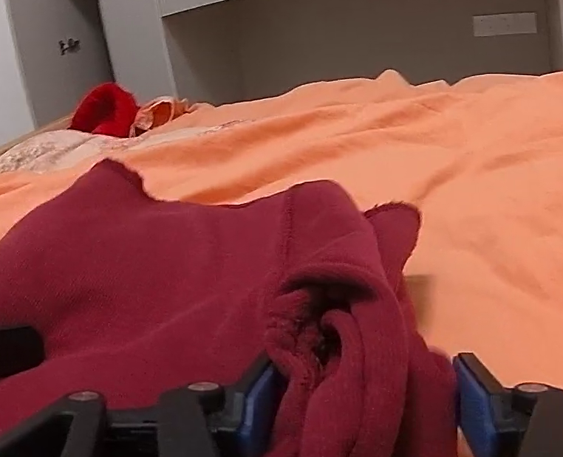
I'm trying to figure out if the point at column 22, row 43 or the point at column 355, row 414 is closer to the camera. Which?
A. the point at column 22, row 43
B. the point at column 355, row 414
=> B. the point at column 355, row 414
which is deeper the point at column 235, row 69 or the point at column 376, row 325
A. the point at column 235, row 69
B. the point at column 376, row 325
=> A. the point at column 235, row 69
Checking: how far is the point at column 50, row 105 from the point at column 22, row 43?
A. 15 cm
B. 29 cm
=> B. 29 cm
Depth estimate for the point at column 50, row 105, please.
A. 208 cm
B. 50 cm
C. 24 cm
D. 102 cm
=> A. 208 cm
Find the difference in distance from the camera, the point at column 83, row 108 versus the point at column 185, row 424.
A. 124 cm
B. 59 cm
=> A. 124 cm
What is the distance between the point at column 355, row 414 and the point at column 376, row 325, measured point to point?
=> 2 cm
